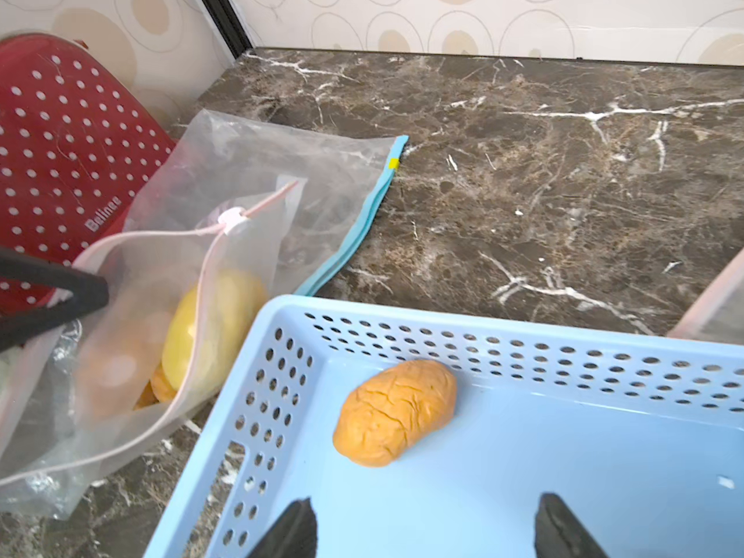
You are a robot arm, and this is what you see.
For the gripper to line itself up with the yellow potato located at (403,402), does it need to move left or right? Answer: left
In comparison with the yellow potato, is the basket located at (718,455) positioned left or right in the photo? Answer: right
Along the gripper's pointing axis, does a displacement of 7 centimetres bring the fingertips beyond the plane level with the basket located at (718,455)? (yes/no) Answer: No.
